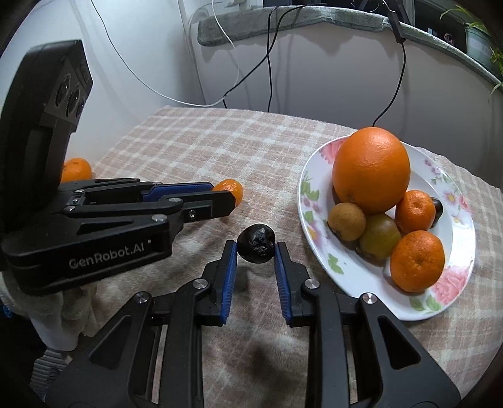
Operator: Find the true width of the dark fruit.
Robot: roughly 1.0 inches
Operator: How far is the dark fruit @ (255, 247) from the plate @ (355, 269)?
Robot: roughly 2.6 inches
